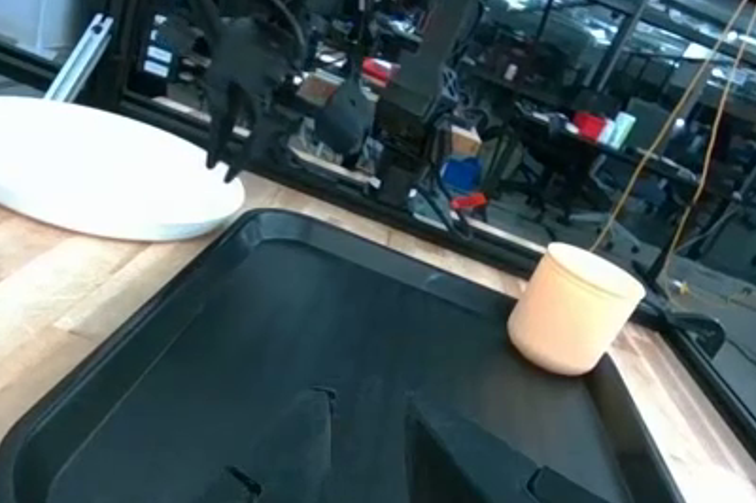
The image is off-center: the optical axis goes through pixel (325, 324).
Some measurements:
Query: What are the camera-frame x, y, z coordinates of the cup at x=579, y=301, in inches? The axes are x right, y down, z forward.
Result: (8.1, -0.7, 19.5)
